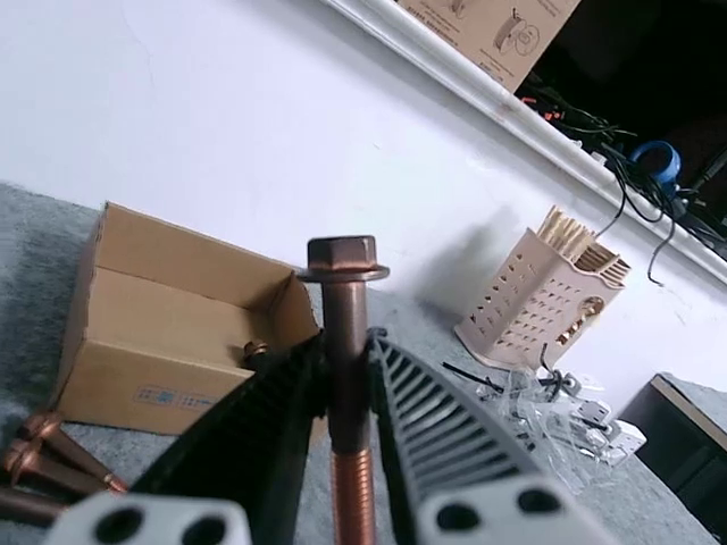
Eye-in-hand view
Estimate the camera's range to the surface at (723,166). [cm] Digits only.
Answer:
75.9
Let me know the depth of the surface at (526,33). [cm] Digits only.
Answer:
49.9
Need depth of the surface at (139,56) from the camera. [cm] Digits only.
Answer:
38.5
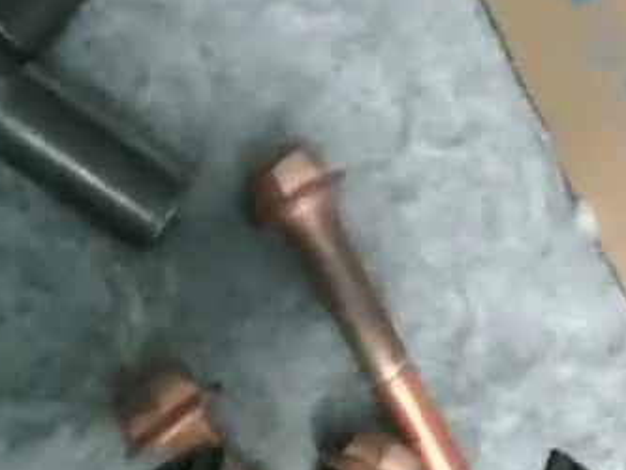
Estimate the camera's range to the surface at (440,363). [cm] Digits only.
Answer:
17.7
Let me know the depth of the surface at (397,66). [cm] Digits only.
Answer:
19.1
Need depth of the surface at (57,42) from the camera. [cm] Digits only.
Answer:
16.0
